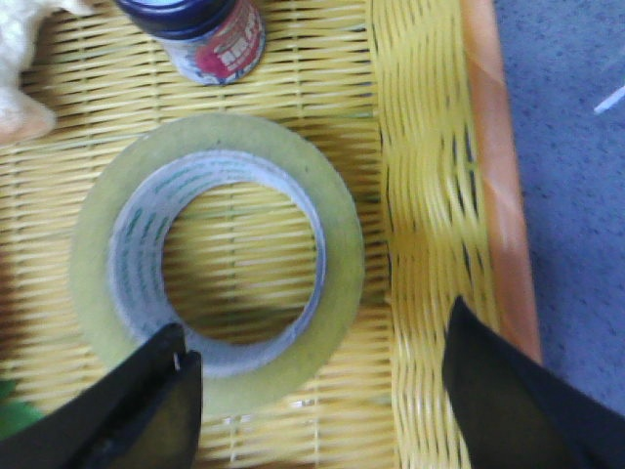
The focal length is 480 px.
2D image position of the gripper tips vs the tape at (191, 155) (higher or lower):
lower
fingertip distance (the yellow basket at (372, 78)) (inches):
6.3
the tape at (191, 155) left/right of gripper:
left
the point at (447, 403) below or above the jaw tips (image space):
below
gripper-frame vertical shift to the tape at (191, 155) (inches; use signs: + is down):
-1.2
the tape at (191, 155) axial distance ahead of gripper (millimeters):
86
